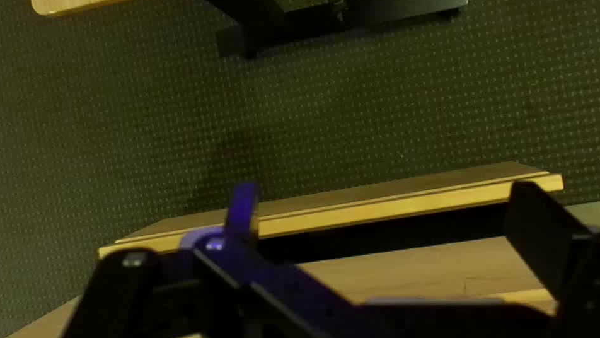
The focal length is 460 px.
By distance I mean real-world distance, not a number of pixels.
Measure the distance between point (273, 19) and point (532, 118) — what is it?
0.741m

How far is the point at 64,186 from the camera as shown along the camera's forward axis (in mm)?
1472

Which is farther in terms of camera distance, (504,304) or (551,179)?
(551,179)

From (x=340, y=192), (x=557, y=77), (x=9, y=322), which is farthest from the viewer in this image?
(x=9, y=322)

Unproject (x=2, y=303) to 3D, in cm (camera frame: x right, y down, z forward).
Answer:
(-98.6, 44.3, 154.1)

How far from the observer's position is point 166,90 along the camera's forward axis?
4.557 ft

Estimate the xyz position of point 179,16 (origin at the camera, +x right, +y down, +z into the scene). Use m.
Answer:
(-0.358, -0.456, 1.361)

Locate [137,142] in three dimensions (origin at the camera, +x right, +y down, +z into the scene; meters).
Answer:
(-0.502, -0.083, 1.419)

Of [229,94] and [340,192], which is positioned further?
[229,94]

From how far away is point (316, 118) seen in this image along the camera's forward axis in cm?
132.9

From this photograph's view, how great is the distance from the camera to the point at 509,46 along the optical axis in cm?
123.3

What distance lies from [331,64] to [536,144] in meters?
0.598

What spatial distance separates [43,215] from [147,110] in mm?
496

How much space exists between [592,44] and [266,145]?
2.994ft

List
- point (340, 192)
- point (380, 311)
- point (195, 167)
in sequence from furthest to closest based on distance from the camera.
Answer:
point (195, 167), point (340, 192), point (380, 311)

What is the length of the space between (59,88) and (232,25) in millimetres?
598

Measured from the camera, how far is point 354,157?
1325 mm

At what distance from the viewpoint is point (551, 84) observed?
1.229 meters

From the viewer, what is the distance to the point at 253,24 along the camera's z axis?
1.081 meters

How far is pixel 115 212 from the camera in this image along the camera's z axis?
1.450 meters

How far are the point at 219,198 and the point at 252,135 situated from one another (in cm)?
21.9

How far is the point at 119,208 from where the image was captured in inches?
56.93

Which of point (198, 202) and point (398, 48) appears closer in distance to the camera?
point (398, 48)
